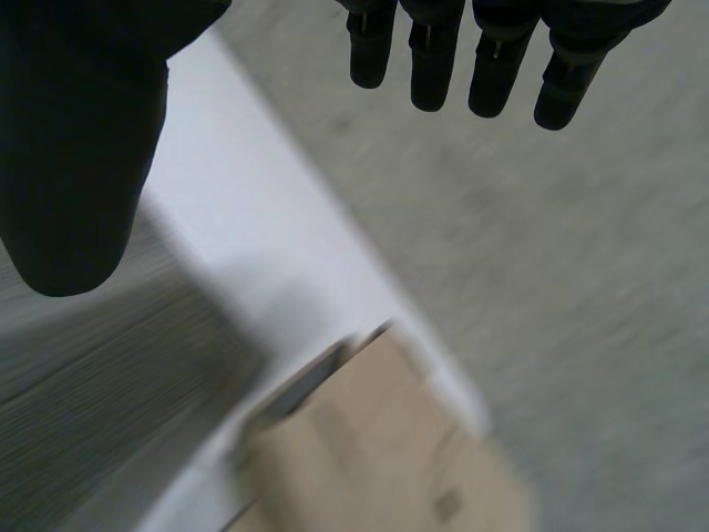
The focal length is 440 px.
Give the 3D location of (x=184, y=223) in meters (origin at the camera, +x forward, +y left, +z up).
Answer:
(0.321, 0.122, 0.029)

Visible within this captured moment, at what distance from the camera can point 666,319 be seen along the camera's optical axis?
513 mm

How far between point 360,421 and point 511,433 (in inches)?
17.20

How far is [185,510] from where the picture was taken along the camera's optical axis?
20.6 cm

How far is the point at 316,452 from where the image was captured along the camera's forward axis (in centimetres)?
20.2

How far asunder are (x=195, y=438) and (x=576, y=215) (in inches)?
18.81

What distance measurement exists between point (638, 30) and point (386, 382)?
45.9 centimetres

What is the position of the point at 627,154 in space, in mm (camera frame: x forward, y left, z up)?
(485, -311, 121)

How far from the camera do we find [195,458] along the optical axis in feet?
0.74

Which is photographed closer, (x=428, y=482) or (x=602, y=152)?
(x=428, y=482)

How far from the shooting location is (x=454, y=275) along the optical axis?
0.58 meters

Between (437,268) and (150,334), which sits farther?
(437,268)

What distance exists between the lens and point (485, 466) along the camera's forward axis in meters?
0.34

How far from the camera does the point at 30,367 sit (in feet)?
0.62

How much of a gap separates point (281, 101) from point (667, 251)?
51.6 centimetres

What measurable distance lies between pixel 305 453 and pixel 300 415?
17mm

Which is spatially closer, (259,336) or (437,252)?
(259,336)

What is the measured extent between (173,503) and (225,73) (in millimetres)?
496

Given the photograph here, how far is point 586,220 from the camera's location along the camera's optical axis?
51.5cm

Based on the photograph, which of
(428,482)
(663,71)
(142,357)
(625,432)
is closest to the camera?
(142,357)

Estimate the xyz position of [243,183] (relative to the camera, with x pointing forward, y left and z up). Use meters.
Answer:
(0.422, 0.104, 0.076)

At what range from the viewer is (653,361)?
528mm

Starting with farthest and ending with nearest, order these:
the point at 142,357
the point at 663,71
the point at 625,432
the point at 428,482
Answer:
1. the point at 625,432
2. the point at 663,71
3. the point at 428,482
4. the point at 142,357
